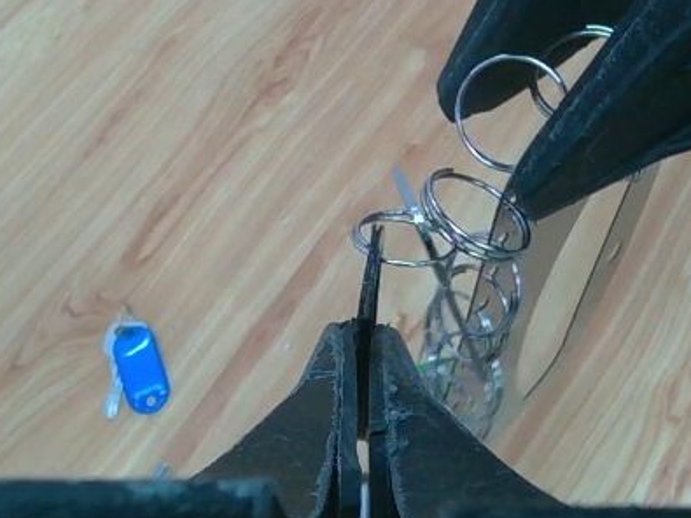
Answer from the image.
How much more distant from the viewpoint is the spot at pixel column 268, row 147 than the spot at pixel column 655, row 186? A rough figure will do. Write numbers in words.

Fifty-nine millimetres.

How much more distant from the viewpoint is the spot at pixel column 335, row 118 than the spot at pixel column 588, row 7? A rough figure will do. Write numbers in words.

Three hundred six millimetres.

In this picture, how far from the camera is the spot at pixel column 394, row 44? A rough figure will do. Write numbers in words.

Four hundred seventy-one millimetres.

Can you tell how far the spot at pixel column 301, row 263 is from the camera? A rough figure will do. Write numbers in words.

Four hundred ten millimetres.

